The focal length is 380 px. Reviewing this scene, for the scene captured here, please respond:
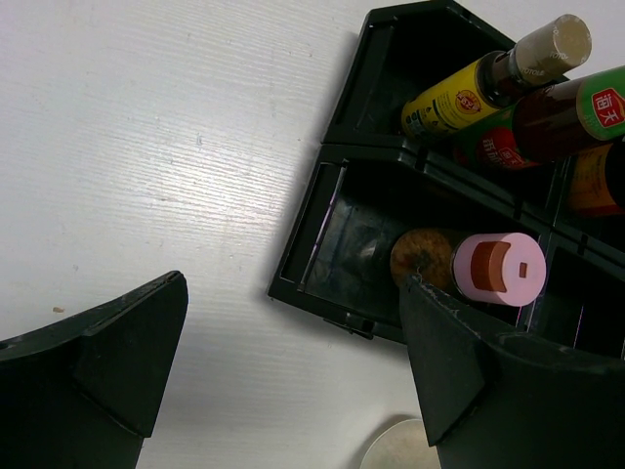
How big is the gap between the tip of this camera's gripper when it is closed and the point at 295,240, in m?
0.126

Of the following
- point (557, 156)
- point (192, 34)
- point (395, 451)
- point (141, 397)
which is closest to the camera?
point (141, 397)

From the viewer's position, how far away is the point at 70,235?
0.260 m

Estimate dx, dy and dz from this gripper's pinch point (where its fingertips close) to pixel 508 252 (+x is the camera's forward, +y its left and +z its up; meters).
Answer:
(0.087, -0.131, 0.008)

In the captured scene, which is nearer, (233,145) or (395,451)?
(233,145)

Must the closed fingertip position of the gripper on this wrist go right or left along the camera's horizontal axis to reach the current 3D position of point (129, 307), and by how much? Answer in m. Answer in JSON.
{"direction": "left", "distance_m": 0.043}

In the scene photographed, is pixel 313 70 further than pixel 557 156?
Yes

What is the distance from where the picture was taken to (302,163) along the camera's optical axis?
31.4 cm

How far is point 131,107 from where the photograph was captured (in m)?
0.276

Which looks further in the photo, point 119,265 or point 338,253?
point 338,253

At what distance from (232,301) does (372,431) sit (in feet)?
0.538

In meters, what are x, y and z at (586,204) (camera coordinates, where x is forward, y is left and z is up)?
(0.312, -0.231, 0.027)

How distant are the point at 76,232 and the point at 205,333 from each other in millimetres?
114

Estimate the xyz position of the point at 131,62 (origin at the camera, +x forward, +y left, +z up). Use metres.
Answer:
(0.277, 0.127, 0.128)

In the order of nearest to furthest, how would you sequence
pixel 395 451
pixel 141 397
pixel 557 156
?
pixel 141 397, pixel 557 156, pixel 395 451

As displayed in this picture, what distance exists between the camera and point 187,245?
0.284 m

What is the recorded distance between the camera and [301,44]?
1.044 ft

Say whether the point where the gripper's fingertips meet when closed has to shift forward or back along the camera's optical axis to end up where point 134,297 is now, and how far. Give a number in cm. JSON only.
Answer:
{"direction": "back", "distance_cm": 3.6}

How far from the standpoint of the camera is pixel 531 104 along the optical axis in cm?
26.5

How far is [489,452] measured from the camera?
0.077m

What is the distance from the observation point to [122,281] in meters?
0.269

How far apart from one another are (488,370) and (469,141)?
10.93 inches

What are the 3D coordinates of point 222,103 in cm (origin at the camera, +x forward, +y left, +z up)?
(29.6, 6.4, 10.5)

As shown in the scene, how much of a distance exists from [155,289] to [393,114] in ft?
0.923

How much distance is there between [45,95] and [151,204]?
0.101 m

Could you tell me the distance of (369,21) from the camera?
0.996 feet

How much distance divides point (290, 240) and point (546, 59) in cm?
18.6
